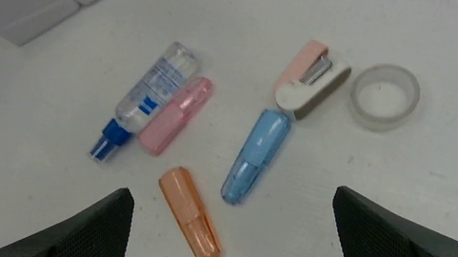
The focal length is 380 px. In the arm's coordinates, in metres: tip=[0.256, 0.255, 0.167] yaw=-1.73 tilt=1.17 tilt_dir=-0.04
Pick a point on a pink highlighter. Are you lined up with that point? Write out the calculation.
Pink highlighter: at (192, 96)
Spot straight below the gripper: (291, 219)
Gap right in the image ≈ -0.083 m
Gap up in the image ≈ 0.110 m
Image right, in the arm's axes = (cos(yaw), sin(yaw)) = (cos(-1.73), sin(-1.73)) = (-0.159, -0.987)
Image up, in the arm's axes = (-sin(yaw), cos(yaw)) = (0.987, -0.159)
Move = gap right × image right + gap up × image up = -0.083 × (-0.159, -0.987) + 0.110 × (0.987, -0.159) = (0.122, 0.064) m
Target = tip + move = (0.256, 0.255) + (0.122, 0.064) = (0.378, 0.319) m
Length of the move = √(0.122² + 0.064²) = 0.138 m
Lined up (within 0.02 m)? 0.138 ≥ 0.02, so no
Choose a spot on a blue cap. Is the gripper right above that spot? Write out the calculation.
Blue cap: at (270, 129)
Spot straight below the gripper: (291, 219)
Gap right in the image ≈ -0.011 m
Gap up in the image ≈ 0.071 m
Image right, in the arm's axes = (cos(yaw), sin(yaw)) = (cos(-1.73), sin(-1.73)) = (-0.159, -0.987)
Image up, in the arm's axes = (-sin(yaw), cos(yaw)) = (0.987, -0.159)
Move = gap right × image right + gap up × image up = -0.011 × (-0.159, -0.987) + 0.071 × (0.987, -0.159) = (0.072, 0.000) m
Target = tip + move = (0.256, 0.255) + (0.072, 0.000) = (0.328, 0.255) m
Length of the move = √(0.072² + 0.000²) = 0.072 m
Lined up (within 0.02 m)? 0.072 ≥ 0.02, so no
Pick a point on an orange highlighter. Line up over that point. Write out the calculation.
Orange highlighter: at (177, 186)
Spot straight below the gripper: (291, 219)
Gap right in the image ≈ -0.092 m
Gap up in the image ≈ 0.029 m
Image right, in the arm's axes = (cos(yaw), sin(yaw)) = (cos(-1.73), sin(-1.73)) = (-0.159, -0.987)
Image up, in the arm's axes = (-sin(yaw), cos(yaw)) = (0.987, -0.159)
Move = gap right × image right + gap up × image up = -0.092 × (-0.159, -0.987) + 0.029 × (0.987, -0.159) = (0.043, 0.086) m
Target = tip + move = (0.256, 0.255) + (0.043, 0.086) = (0.299, 0.341) m
Length of the move = √(0.043² + 0.086²) = 0.096 m
Lined up before the move (within 0.02 m)? 0.096 ≥ 0.02, so no
